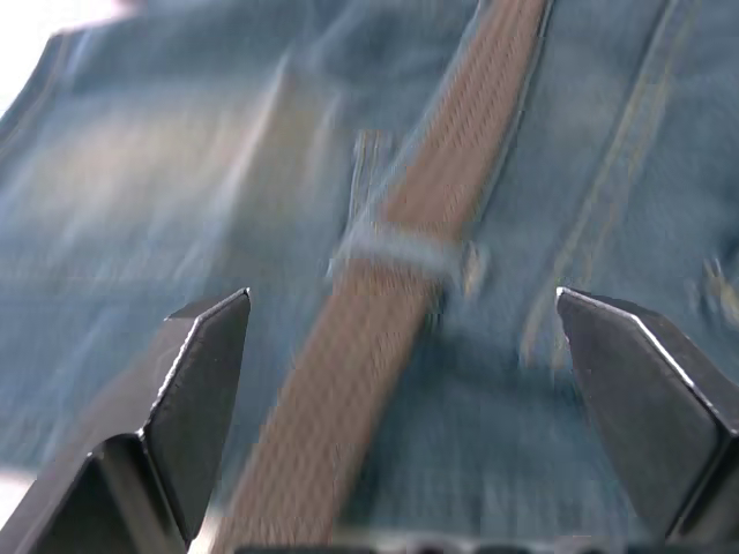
**what is distance of the spot at pixel <202, 296> to the camera**
17 cm

**From the camera, how far is the spot at pixel <140, 367>?**
7 cm

**camera distance: the spot at pixel <471, 141> less than the spot at pixel <471, 472>? Answer yes or no.**
no

**The spot at pixel <471, 472> from the spot at pixel <471, 141>, distance?**
11 cm

**Please tell me the depth of the spot at pixel <390, 528> as seen from the camera.**
11 cm

**I'm wondering how far the spot at pixel <140, 367> is from the spot at pixel <202, 296>.**
10 cm

